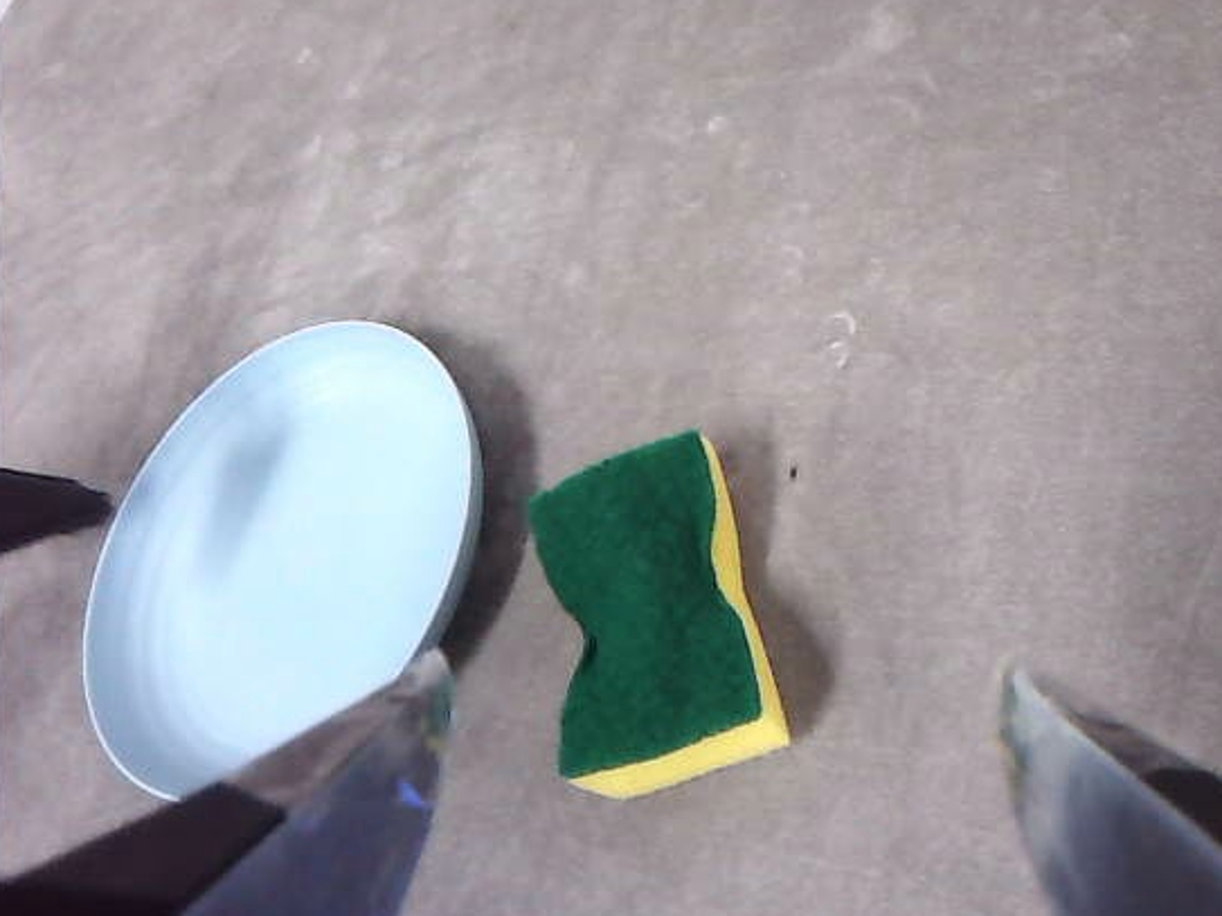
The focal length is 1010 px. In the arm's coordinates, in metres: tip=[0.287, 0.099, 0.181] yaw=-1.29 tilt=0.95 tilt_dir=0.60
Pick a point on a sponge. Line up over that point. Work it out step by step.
Sponge: at (671, 703)
Where the gripper would land: (979, 880)
Error right in the image ≈ -0.075 m
Error up in the image ≈ 0.047 m
Image right, in the arm's axes = (cos(yaw), sin(yaw)) = (cos(-1.29), sin(-1.29)) = (0.277, -0.961)
Image up, in the arm's axes = (-sin(yaw), cos(yaw)) = (0.961, 0.277)
Move = error right · image right + error up · image up = -0.075 · (0.277, -0.961) + 0.047 · (0.961, 0.277) = (0.024, 0.085) m
Goal = tip + move = (0.287, 0.099) + (0.024, 0.085) = (0.311, 0.184) m
Distance to move = √(0.024² + 0.085²) = 0.088 m
Lined up to begin with (within 0.02 m)? 0.088 ≥ 0.02, so no
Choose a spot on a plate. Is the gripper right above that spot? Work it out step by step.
Plate: at (286, 557)
Where the gripper would land: (979, 880)
Error right in the image ≈ -0.275 m
Error up in the image ≈ 0.143 m
Image right, in the arm's axes = (cos(yaw), sin(yaw)) = (cos(-1.29), sin(-1.29)) = (0.277, -0.961)
Image up, in the arm's axes = (-sin(yaw), cos(yaw)) = (0.961, 0.277)
Move = error right · image right + error up · image up = -0.275 · (0.277, -0.961) + 0.143 · (0.961, 0.277) = (0.061, 0.304) m
Goal = tip + move = (0.287, 0.099) + (0.061, 0.304) = (0.348, 0.403) m
Distance to move = √(0.061² + 0.304²) = 0.310 m
Lined up (within 0.02 m)? 0.310 ≥ 0.02, so no
